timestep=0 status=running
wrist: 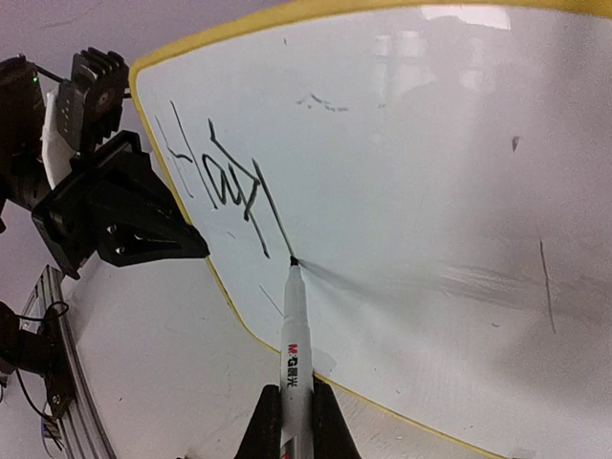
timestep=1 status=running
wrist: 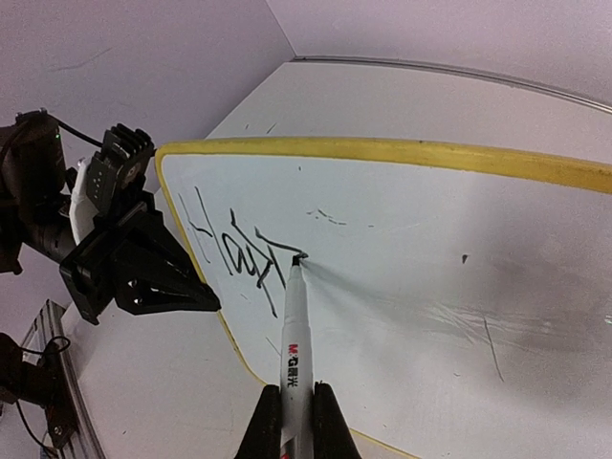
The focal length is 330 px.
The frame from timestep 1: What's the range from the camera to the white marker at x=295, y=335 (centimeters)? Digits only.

11.0

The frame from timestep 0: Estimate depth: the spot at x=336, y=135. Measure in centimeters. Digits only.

8.6

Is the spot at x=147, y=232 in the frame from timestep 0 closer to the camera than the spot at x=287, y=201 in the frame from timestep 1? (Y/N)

N.

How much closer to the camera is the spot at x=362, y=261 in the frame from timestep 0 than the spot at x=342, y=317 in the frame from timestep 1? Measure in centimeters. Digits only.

3.2

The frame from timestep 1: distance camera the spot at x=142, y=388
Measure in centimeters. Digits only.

34.1

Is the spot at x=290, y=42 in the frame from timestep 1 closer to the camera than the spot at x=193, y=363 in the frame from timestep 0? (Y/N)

N.

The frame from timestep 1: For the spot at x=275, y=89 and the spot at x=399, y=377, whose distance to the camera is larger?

spot at x=275, y=89

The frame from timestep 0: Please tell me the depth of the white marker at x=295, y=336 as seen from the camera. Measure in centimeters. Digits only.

10.9

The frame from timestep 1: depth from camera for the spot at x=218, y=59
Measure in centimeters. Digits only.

58.6

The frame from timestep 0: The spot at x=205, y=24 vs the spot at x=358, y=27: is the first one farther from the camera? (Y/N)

Y.

